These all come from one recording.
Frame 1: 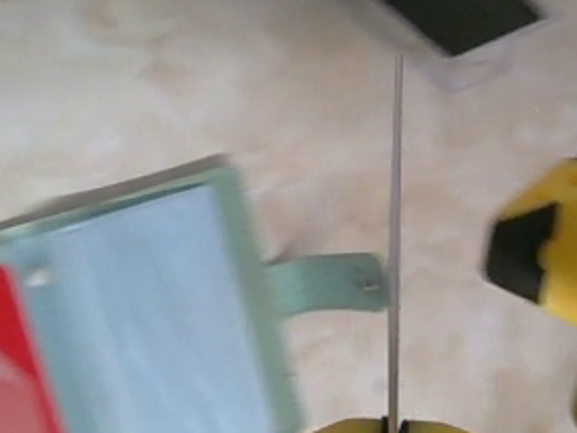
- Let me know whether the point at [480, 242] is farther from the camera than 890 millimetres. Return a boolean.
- False
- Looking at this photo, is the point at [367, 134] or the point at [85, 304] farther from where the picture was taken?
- The point at [367, 134] is further away.
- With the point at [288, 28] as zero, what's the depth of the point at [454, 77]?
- Just about 61 millimetres.
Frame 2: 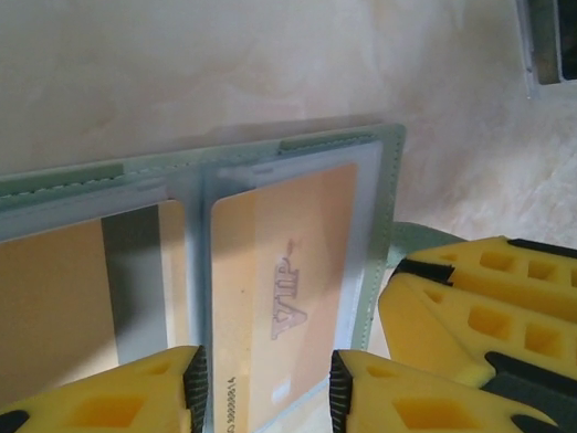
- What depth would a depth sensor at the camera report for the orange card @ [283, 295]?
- Close to 131 millimetres.
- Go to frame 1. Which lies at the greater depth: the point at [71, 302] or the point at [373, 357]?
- The more distant is the point at [373, 357].
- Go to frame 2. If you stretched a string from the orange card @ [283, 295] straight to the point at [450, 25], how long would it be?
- Estimated: 116 millimetres.
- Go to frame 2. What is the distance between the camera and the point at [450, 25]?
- 161 millimetres, roughly.
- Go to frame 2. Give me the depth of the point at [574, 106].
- It's 294 millimetres away.
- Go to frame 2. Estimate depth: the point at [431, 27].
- It's about 153 millimetres away.
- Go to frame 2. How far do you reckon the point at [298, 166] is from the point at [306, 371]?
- Roughly 79 millimetres in a straight line.
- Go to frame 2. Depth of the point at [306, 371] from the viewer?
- Depth: 157 millimetres.
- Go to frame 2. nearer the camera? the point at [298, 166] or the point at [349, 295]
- Pretty sure it's the point at [298, 166].
